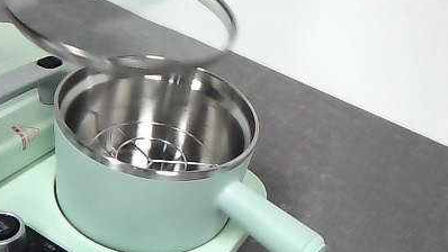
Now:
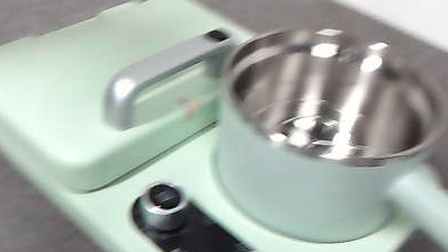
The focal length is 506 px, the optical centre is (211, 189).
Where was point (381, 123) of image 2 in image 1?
[209, 139]
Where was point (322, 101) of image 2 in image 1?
[157, 122]
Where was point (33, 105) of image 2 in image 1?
out of view
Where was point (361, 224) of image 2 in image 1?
[197, 234]
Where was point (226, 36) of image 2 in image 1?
[59, 63]
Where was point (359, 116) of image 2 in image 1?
[190, 134]
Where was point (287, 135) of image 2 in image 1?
[126, 156]
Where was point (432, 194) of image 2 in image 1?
[251, 201]
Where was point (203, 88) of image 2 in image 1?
[39, 114]
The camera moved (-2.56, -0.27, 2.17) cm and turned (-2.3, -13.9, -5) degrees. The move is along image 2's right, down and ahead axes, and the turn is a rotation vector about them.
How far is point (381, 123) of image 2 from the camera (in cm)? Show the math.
In image 1: (209, 139)
Lens distortion: small
Corrected for the turn = (209, 139) rotated by (2.3, 13.9, 5) degrees = (340, 122)
Shift in x = 340 − 381 = -41 px
Pixels from centre = 340 − 211 = 129 px
Depth = (focal length × move right − pixels from centre × move ahead) / shift = (506 × (-2.56) − 129 × 2.17) / (-41) = (-1295.36 − 279.93) / (-41) = -1575.29 / (-41) = 38.4 cm
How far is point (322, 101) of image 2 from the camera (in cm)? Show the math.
In image 1: (157, 122)
Lens distortion: small
Corrected for the turn = (157, 122) rotated by (2.3, 13.9, 5) degrees = (287, 102)
Shift in x = 287 − 322 = -35 px
Pixels from centre = 287 − 211 = 76 px
Depth = (focal length × move right − pixels from centre × move ahead) / shift = (506 × (-2.56) − 76 × 2.17) / (-35) = (-1295.36 − 164.92) / (-35) = -1460.28 / (-35) = 41.7 cm
